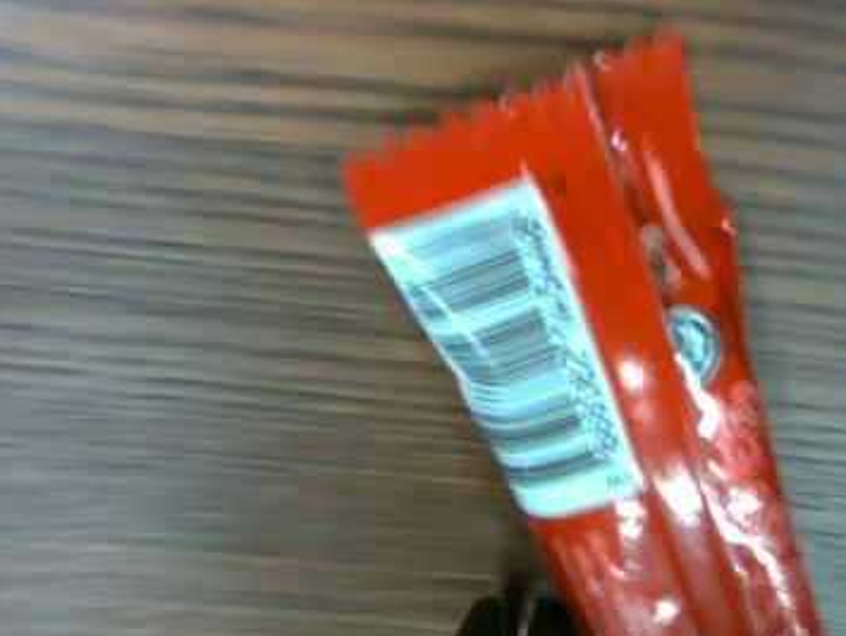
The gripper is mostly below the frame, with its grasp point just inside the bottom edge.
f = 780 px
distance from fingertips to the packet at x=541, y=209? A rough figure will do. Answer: Approx. 5 cm
